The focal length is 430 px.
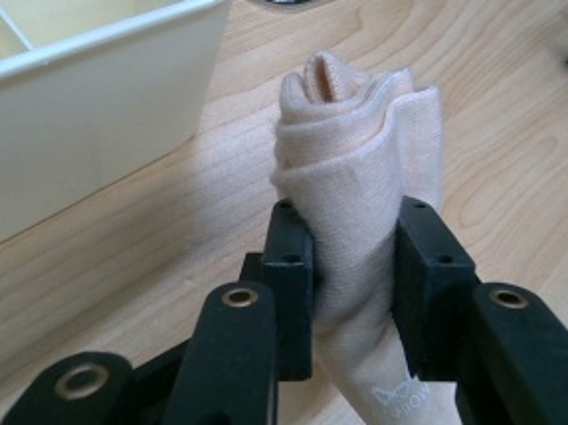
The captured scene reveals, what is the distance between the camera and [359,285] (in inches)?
3.58

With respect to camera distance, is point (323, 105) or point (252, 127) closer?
point (323, 105)

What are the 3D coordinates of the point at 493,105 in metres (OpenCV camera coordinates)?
(0.123, -0.063, 0.244)

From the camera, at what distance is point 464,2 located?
0.282 m

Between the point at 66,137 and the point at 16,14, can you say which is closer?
the point at 66,137

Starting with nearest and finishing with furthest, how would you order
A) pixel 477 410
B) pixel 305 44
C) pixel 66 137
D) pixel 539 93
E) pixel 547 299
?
pixel 477 410
pixel 66 137
pixel 547 299
pixel 305 44
pixel 539 93

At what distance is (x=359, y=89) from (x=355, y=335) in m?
0.053

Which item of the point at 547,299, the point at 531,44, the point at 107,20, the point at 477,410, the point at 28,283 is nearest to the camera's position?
the point at 477,410

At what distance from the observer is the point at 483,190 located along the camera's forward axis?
0.213 m

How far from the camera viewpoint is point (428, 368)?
0.256 ft

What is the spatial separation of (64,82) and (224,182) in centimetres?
8.4

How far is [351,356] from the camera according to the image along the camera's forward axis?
0.094 m

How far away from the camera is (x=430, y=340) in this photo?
0.250 ft

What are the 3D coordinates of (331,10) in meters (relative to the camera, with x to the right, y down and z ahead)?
(0.027, -0.114, 0.240)

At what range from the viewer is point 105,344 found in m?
0.140

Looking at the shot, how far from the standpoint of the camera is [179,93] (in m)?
0.137

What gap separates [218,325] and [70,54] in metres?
0.067

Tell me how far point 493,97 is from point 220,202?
179 millimetres

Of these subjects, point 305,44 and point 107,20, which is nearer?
point 107,20

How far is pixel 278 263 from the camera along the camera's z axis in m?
0.076

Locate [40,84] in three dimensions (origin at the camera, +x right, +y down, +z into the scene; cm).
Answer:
(-5.2, -2.7, 9.3)

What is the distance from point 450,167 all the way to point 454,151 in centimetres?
1.2

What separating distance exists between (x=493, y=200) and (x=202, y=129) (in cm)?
14.6
